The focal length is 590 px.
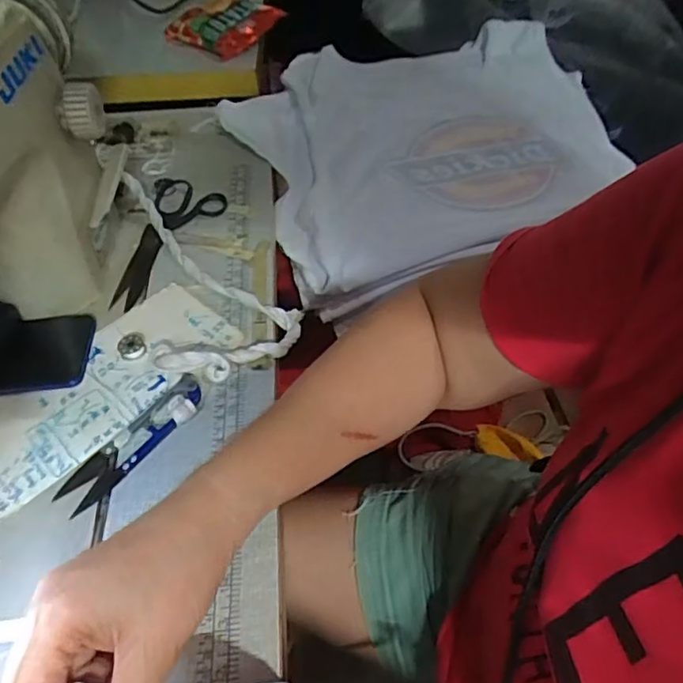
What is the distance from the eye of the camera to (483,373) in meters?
0.370

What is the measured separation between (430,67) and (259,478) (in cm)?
73.1

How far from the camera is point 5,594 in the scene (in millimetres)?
357

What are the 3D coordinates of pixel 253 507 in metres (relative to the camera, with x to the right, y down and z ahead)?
(-0.043, 0.081, 0.288)

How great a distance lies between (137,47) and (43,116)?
0.789 meters

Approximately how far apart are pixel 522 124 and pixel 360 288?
32.9cm

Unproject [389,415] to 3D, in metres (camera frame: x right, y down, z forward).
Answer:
(0.029, 0.045, 0.357)

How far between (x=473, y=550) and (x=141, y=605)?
31.2 cm

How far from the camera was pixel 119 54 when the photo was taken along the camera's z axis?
112.3 centimetres

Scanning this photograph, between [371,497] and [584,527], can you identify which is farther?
[371,497]

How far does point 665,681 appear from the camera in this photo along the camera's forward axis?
0.246 meters

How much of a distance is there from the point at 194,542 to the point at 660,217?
0.826 ft

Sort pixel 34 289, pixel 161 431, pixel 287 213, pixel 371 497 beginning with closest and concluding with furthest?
1. pixel 161 431
2. pixel 34 289
3. pixel 371 497
4. pixel 287 213

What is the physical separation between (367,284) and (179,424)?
27.6cm

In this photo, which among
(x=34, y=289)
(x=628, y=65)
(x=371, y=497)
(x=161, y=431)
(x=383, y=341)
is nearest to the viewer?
(x=383, y=341)

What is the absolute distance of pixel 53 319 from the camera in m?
0.501

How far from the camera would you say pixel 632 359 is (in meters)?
0.283

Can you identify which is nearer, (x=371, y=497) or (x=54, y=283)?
(x=54, y=283)

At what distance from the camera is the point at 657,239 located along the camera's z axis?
0.259m

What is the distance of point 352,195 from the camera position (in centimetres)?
68.3

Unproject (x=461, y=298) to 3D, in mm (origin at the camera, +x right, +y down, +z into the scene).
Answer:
(77, -28, 377)

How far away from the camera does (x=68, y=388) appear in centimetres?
45.4

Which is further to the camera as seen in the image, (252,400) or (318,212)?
(318,212)
